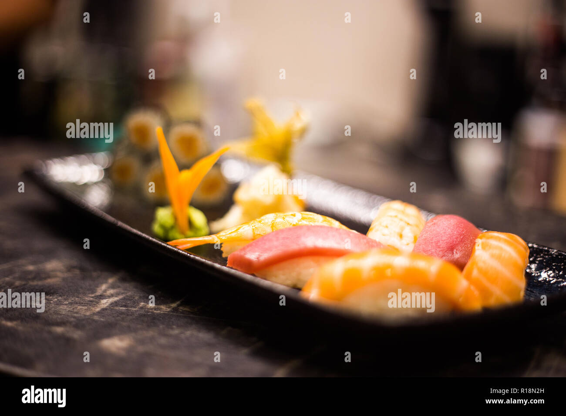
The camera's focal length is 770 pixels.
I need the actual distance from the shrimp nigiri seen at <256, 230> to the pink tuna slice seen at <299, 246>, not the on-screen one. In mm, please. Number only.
44
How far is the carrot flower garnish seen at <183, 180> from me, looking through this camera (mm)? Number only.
394
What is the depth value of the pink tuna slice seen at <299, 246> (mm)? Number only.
326
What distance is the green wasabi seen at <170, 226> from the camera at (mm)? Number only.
402
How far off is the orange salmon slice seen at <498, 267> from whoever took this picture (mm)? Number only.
316
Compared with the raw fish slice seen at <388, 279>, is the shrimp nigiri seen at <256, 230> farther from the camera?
Yes
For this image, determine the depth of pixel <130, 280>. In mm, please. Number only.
361
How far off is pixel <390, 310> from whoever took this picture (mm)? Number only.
294
